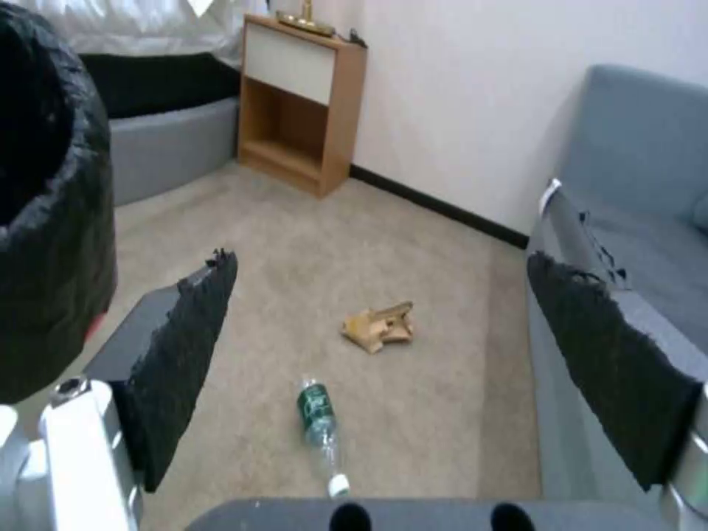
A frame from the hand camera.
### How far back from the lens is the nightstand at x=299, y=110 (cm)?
Roughly 167.0 cm.

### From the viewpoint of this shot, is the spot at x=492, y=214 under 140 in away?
Yep.

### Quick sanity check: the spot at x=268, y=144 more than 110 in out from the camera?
Nope.

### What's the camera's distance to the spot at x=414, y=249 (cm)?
It's 130.5 cm away.

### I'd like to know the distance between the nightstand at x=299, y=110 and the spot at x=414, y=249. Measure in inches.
Looks like 30.7 in.

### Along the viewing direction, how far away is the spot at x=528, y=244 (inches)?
Close to 57.8 in.

